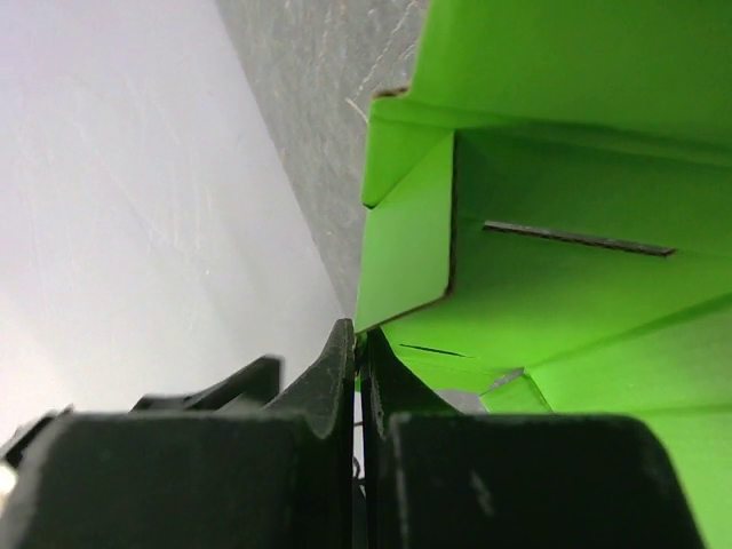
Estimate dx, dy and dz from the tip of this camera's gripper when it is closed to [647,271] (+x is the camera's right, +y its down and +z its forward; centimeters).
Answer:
(7.0, -1.9, -4.3)

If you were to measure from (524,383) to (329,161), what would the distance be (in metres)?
0.23

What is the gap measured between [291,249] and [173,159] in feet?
0.68

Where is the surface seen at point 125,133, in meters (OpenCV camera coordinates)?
(-0.318, -0.189, 0.590)

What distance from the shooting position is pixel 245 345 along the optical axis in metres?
0.69

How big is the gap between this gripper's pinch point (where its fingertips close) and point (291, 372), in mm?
606

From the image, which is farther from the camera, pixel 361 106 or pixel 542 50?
pixel 361 106

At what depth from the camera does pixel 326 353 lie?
0.366ft

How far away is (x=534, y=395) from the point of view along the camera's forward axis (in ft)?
0.63

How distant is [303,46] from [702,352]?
0.902 feet

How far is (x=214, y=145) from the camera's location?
62.5 cm

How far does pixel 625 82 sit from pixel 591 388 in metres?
0.12

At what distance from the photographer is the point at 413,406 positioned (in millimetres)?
80

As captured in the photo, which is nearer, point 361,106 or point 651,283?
point 651,283

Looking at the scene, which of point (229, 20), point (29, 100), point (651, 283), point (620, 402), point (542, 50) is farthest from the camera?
point (29, 100)

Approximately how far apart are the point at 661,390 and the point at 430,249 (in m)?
0.10

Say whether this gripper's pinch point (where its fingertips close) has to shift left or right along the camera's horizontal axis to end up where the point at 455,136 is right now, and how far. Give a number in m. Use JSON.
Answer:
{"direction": "right", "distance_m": 0.019}

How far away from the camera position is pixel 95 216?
59.8 centimetres

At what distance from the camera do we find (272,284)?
688 millimetres

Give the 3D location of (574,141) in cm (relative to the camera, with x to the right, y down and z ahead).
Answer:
(3.7, -2.4, 7.8)

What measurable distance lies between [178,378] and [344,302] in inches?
11.37

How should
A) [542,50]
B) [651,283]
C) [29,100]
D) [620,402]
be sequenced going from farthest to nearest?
[29,100], [620,402], [651,283], [542,50]

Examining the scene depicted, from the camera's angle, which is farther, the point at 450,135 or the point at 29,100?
the point at 29,100

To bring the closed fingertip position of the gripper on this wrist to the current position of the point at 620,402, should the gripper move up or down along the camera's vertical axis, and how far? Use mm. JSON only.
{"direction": "down", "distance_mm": 23}

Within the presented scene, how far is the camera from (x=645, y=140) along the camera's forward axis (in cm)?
7.6

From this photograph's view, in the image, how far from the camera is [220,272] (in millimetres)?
662

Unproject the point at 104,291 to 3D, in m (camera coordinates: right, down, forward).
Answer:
(-0.362, 0.022, 0.620)
